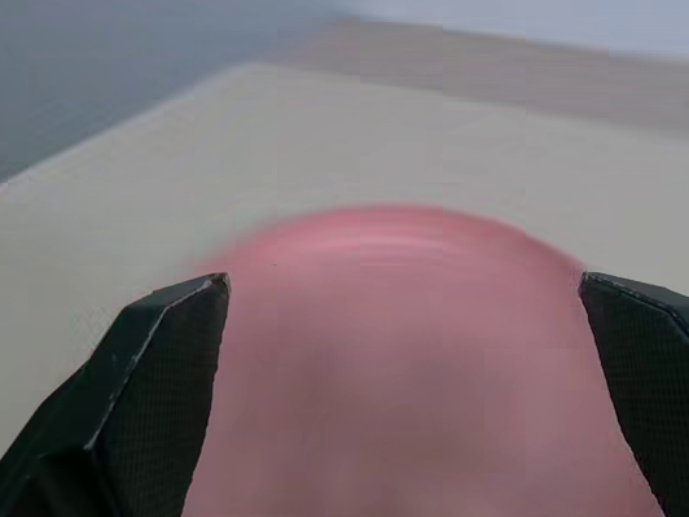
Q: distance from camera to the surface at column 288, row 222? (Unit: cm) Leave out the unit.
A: 27.0
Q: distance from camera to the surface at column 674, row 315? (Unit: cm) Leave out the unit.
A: 7.2
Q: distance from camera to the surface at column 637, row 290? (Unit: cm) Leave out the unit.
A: 8.2
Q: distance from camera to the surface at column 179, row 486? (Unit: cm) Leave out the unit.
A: 7.5
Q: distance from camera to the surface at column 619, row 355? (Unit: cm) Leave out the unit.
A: 8.6
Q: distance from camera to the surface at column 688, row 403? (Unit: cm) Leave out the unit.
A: 6.7
